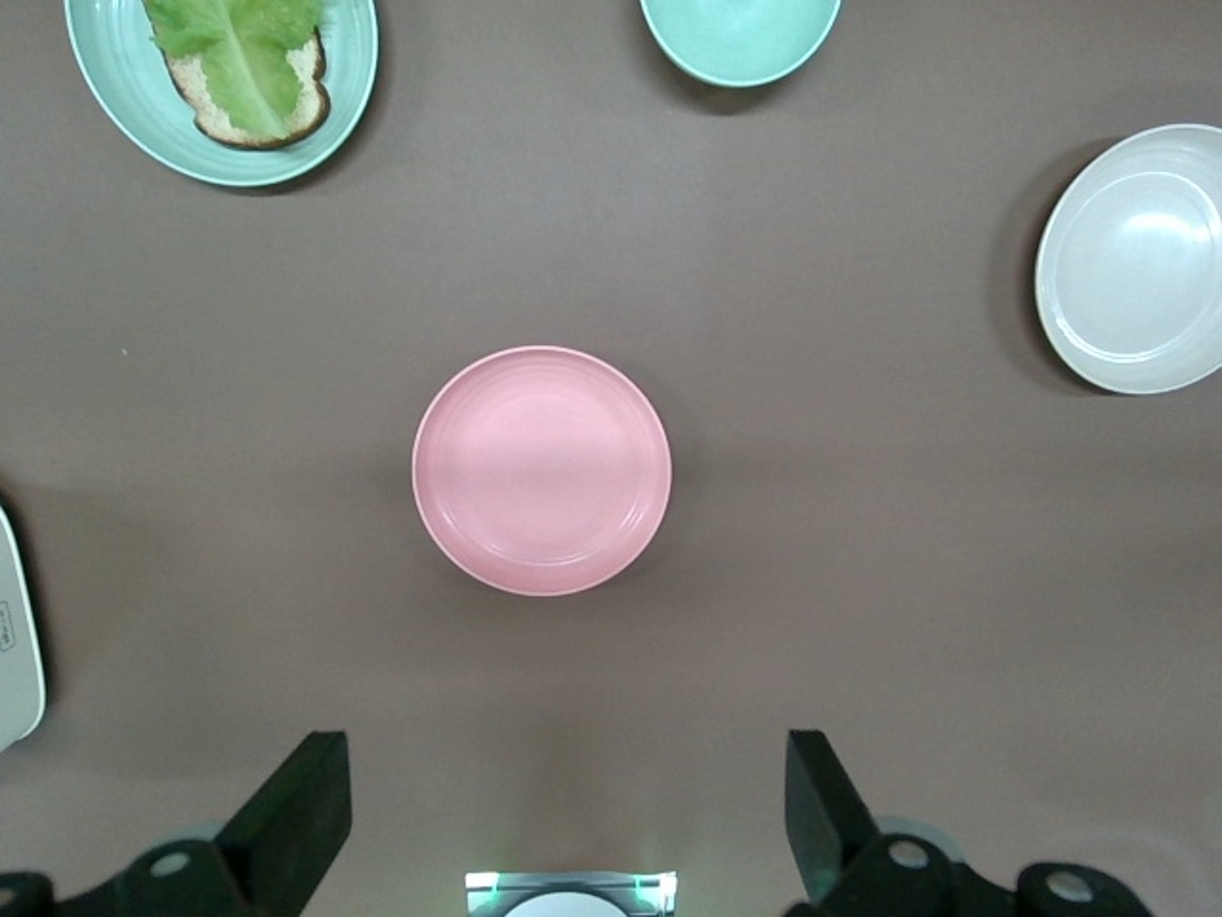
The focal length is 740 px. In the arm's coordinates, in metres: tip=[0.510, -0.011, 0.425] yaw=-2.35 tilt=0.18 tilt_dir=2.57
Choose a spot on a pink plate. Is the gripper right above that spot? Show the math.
Pink plate: pixel (541, 459)
Spot straight below the gripper: (582, 403)
Error right in the picture: about -0.034 m
Error up in the picture: about -0.044 m
Picture right, in the arm's axes = (cos(yaw), sin(yaw)) = (cos(-2.35), sin(-2.35)) = (-0.703, -0.711)
Picture up, in the arm's axes = (-sin(yaw), cos(yaw)) = (0.711, -0.703)
Move = error right * picture right + error up * picture up = -0.034 * (-0.703, -0.711) + (-0.044) * (0.711, -0.703) = (-0.007, 0.055) m
Target = tip + move = (0.510, -0.011) + (-0.007, 0.055) = (0.503, 0.044) m
Distance to move = sqrt((-0.007)^2 + 0.055^2) = 0.055 m
Lined up (within 0.02 m)? 0.055 >= 0.02, so no
